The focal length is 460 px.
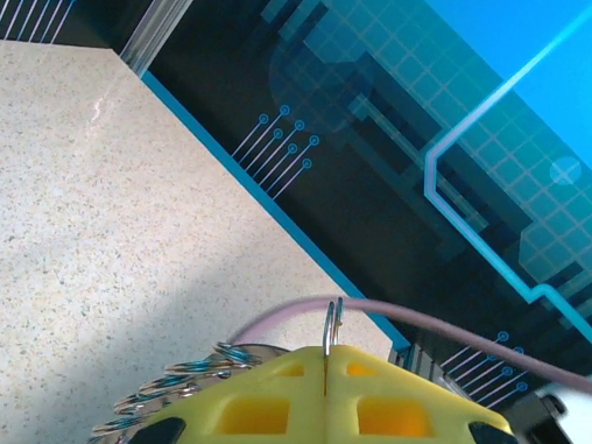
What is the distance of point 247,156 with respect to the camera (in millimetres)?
831

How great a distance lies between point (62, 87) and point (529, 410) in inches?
25.94

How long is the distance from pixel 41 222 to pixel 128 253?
91mm

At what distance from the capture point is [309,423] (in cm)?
6.4

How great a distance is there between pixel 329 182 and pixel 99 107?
37.6 cm

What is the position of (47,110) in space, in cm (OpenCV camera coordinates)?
(-31.2, -14.1, 57.7)

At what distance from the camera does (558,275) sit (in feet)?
2.285

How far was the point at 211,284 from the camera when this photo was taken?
56.3 centimetres

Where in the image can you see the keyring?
(335, 321)

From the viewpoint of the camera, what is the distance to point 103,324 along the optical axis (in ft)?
1.419

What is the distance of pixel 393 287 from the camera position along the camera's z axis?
2.620 feet

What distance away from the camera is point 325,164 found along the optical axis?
782 mm

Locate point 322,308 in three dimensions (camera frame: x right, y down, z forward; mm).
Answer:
(40, 130, 691)

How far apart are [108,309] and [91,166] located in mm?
204

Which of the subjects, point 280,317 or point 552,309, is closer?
point 280,317

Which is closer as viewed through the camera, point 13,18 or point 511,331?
point 13,18

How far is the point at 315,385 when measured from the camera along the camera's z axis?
74 mm

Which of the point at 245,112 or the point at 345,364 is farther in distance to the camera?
the point at 245,112
